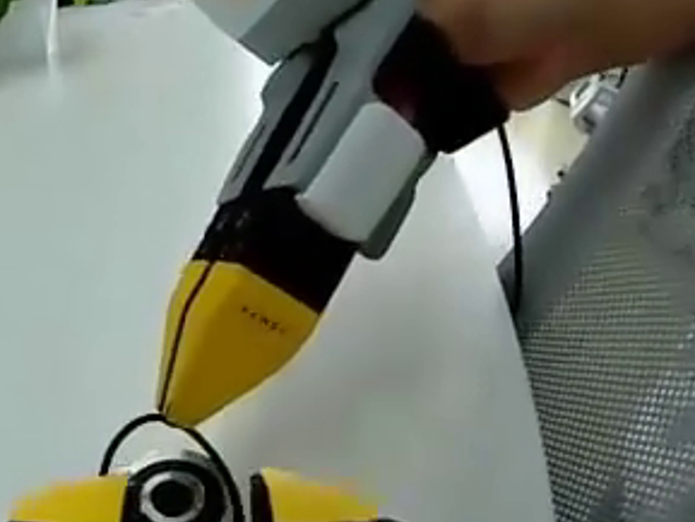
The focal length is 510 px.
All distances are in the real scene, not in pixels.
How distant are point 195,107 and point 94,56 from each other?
32.9 centimetres

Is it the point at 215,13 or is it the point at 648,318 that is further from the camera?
the point at 648,318

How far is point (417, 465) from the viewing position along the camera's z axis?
0.591ft

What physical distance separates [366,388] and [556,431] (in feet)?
0.314

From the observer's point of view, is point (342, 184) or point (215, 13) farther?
point (215, 13)

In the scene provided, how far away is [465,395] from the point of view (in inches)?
8.37

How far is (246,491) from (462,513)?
0.255 ft

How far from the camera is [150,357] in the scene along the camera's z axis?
0.661 ft

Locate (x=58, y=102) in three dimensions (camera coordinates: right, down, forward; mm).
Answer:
(-305, -175, 466)

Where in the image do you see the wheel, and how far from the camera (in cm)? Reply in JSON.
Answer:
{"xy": [181, 515], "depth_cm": 12.9}

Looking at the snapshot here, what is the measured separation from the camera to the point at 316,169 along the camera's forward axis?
12.2 cm

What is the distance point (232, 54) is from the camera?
705 mm

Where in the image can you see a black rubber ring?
[155,439]

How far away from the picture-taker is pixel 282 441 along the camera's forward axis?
0.590 feet

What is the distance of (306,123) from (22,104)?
48.7cm

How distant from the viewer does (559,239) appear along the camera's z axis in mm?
272

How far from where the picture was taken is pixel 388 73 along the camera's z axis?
12.5cm

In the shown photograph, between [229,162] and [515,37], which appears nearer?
[515,37]

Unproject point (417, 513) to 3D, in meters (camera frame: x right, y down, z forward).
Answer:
(0.029, 0.087, 0.163)
